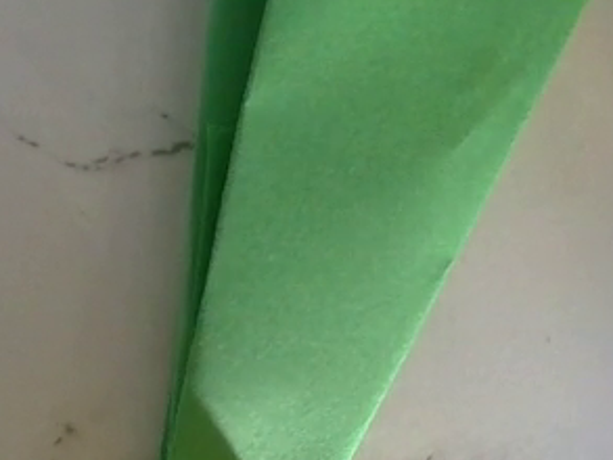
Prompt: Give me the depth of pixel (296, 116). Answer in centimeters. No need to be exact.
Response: About 8 centimeters.

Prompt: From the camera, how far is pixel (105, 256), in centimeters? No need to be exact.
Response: About 8 centimeters.

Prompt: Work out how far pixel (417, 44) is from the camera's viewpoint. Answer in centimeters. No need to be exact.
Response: About 9 centimeters.

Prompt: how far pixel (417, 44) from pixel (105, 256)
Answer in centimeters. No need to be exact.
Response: About 4 centimeters.

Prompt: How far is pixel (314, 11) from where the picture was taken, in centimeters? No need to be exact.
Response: About 8 centimeters.

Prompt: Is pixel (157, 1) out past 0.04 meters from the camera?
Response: Yes.

